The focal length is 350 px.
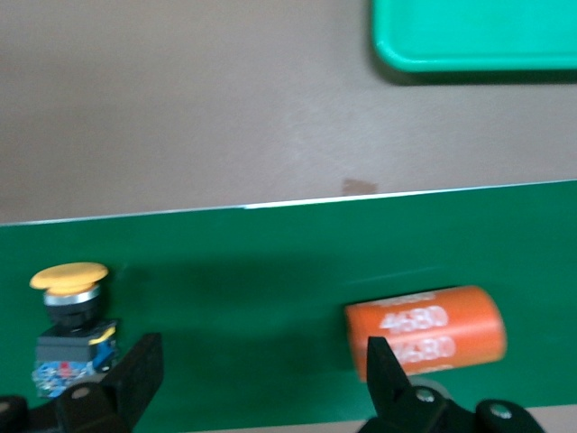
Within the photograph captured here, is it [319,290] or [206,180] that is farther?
[206,180]

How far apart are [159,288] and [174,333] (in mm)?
32

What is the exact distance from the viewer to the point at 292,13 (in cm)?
28.8

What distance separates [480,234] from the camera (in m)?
0.224

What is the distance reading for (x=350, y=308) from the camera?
0.742ft

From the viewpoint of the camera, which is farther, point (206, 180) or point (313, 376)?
point (206, 180)

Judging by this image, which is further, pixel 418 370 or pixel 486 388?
pixel 486 388

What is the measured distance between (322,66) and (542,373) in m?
0.275

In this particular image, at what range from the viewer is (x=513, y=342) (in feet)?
0.746

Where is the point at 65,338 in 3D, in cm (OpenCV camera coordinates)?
(-13.6, 7.3, 20.8)

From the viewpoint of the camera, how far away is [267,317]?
23.0 cm

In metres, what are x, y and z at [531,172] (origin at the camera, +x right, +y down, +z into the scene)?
(0.202, -0.038, 0.291)

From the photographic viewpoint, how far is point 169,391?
23.3 centimetres

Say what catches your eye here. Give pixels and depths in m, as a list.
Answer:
- printed orange cylinder [424, 332]: 0.206 m

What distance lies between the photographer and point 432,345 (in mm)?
205

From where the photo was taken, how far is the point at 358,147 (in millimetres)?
292

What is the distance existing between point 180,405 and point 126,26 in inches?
11.78

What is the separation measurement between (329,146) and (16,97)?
26.9 centimetres
